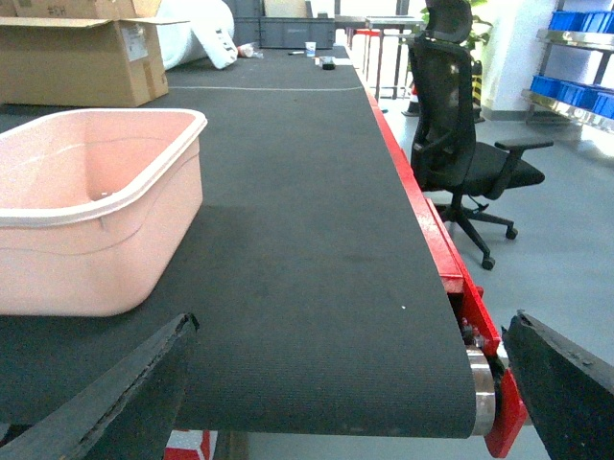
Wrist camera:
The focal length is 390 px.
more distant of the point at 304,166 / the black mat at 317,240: point at 304,166
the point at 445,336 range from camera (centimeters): 38.7
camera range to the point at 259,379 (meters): 0.357
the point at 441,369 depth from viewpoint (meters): 0.361
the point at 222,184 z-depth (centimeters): 71.2
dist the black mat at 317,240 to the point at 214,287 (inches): 6.4
